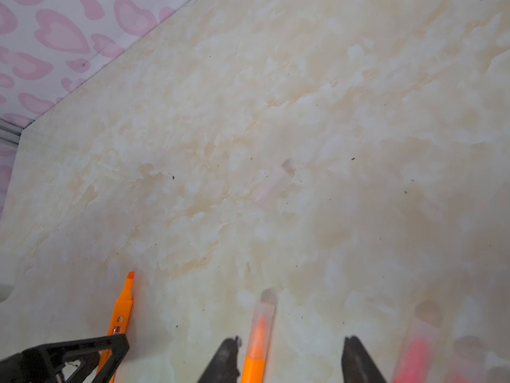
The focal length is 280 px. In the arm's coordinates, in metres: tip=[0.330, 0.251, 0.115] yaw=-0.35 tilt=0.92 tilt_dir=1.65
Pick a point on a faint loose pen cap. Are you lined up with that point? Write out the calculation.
Faint loose pen cap: at (274, 186)
Spot straight below the gripper: (361, 327)
Gap right in the picture ≈ -0.066 m
Gap up in the picture ≈ 0.105 m
Picture right, in the arm's axes = (cos(yaw), sin(yaw)) = (cos(-0.35), sin(-0.35)) = (0.939, -0.343)
Picture up, in the arm's axes = (-sin(yaw), cos(yaw)) = (0.343, 0.939)
Move = gap right × picture right + gap up × picture up = -0.066 × (0.939, -0.343) + 0.105 × (0.343, 0.939) = (-0.026, 0.121) m
New position = tip + move = (0.330, 0.251) + (-0.026, 0.121) = (0.304, 0.372) m
Distance to move = √((-0.026)² + 0.121²) = 0.124 m
Lined up (within 0.02 m)? 0.124 ≥ 0.02, so no
